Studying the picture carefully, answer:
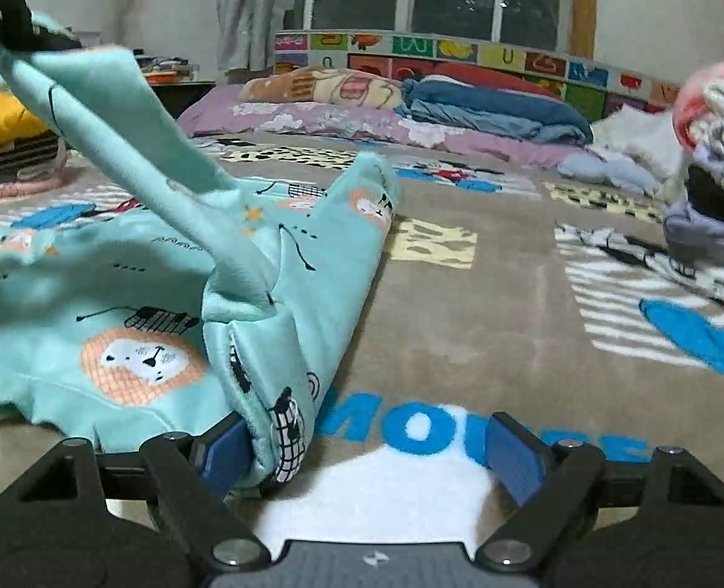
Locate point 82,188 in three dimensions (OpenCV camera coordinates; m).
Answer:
(-0.394, -0.151, 0.556)

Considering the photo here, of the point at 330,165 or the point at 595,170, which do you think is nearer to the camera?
the point at 330,165

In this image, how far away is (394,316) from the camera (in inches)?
10.31

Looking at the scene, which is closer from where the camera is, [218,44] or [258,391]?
[258,391]

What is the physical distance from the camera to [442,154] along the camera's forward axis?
3.804ft

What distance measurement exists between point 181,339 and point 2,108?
1.932 feet

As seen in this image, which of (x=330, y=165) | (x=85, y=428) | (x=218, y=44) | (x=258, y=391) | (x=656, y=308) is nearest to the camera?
(x=258, y=391)

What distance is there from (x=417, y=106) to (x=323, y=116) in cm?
29.3

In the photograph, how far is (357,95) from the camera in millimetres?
1385

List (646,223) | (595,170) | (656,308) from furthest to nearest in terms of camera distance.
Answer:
(595,170)
(646,223)
(656,308)

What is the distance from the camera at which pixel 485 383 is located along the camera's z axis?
0.204 meters

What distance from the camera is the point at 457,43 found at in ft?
5.108

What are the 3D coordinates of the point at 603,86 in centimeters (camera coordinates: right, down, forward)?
(90.1, -79.2, 144.7)

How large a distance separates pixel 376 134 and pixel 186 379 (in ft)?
3.997

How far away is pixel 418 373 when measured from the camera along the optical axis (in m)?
0.210

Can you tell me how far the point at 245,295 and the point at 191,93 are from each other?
2.107 metres

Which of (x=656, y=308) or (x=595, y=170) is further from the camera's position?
(x=595, y=170)

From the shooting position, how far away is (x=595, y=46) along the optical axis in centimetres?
143.2

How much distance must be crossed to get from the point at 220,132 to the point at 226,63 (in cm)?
55.3

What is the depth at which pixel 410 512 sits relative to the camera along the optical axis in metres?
0.135

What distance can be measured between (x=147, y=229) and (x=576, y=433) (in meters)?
0.330

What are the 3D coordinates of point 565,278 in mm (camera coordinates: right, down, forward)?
(161, -13, 344)

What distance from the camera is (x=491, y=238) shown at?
0.432 metres
